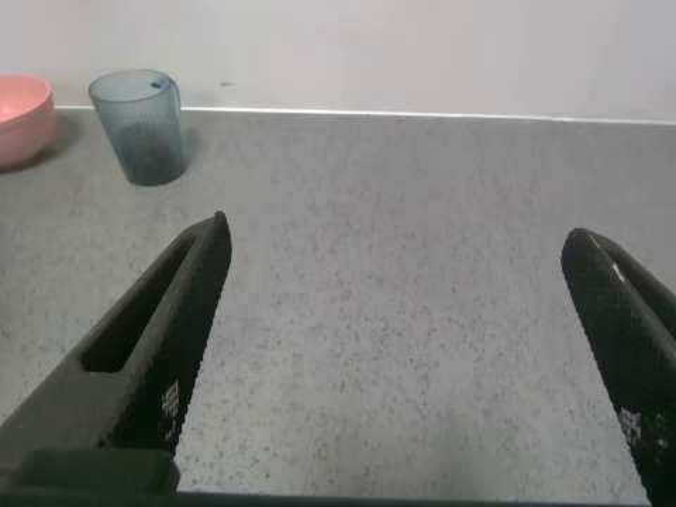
The length of the cup is about 13.2 cm.
For the cup, the width is 8.2 cm.
The cup has a depth from the camera of 49.0 cm.
